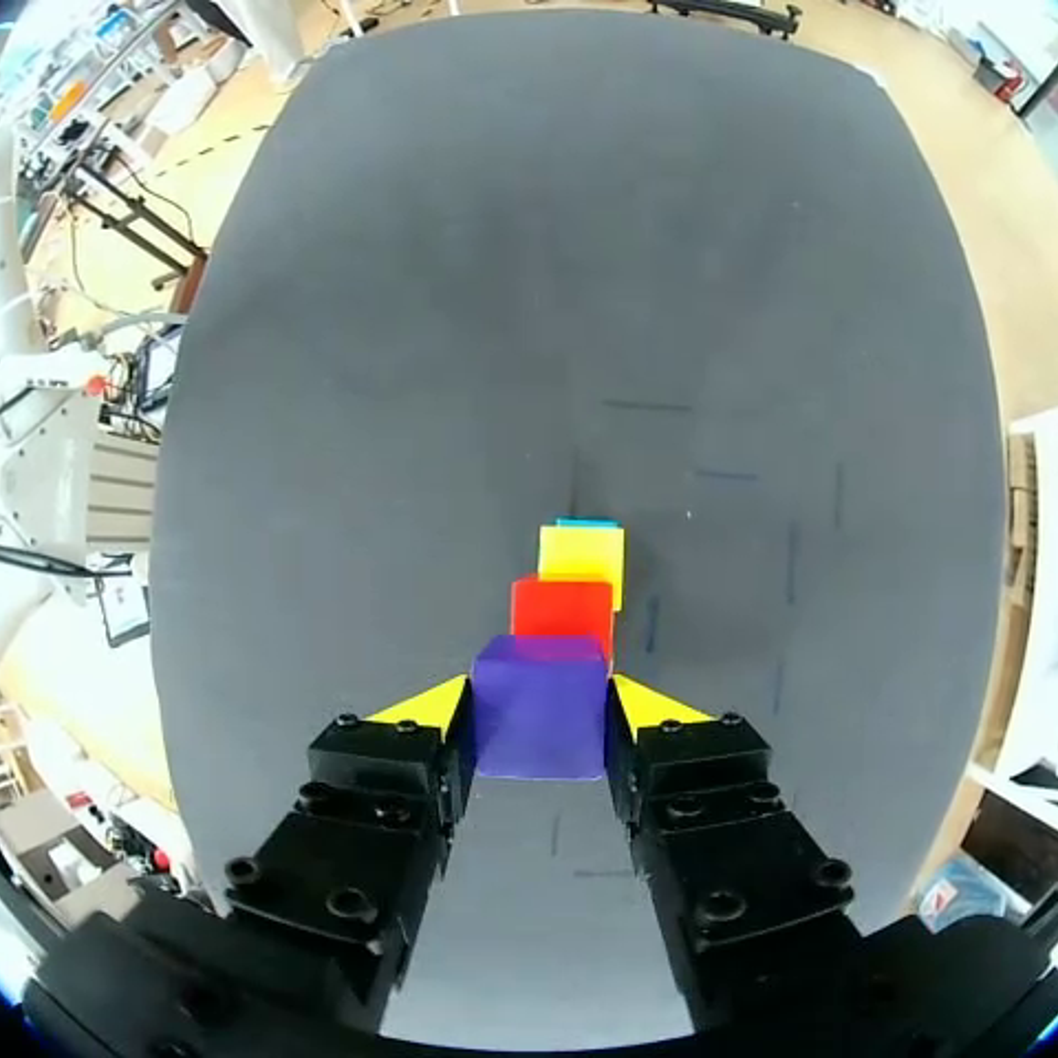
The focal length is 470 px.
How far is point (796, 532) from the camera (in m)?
0.247
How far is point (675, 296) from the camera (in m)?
0.257
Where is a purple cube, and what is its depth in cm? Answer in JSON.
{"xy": [538, 702], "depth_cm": 9.5}
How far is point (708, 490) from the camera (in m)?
0.251
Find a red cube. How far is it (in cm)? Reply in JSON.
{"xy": [560, 607], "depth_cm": 13.4}
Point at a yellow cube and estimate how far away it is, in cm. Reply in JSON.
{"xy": [583, 558], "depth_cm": 16.4}
